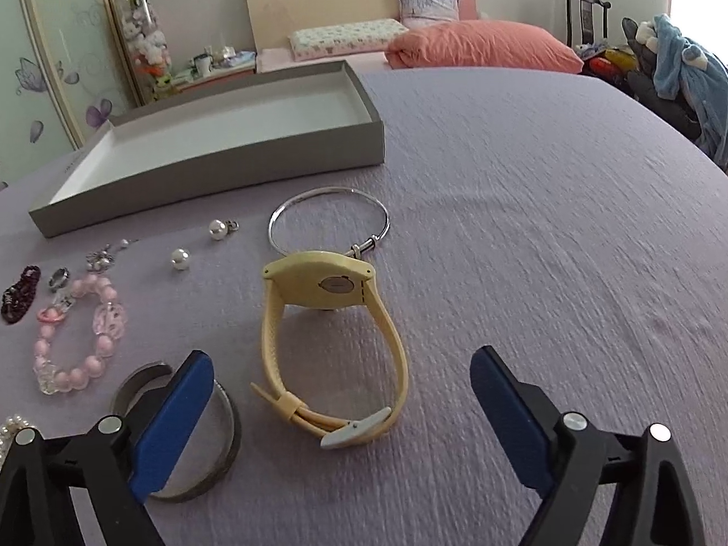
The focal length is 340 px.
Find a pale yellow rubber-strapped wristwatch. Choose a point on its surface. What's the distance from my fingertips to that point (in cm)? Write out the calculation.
Where the fingertips would meet: at (345, 352), depth ~ 12.9 cm
Pale yellow rubber-strapped wristwatch: at (316, 279), depth ~ 13.5 cm
Ahead = object depth - fingertip depth = 13.5 - 12.9 = 0.6 cm
Right of the fingertips ~ -1.1 cm
Down from the fingertips ~ -2.8 cm
Distance = sqrt(ahead**2 + right**2 + down**2) = sqrt(0.6**2 + (-1.1)**2 + (-2.8)**2) = 3.1 cm
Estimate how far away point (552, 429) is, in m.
0.063
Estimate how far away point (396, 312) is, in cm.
15.5
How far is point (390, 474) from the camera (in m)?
0.106
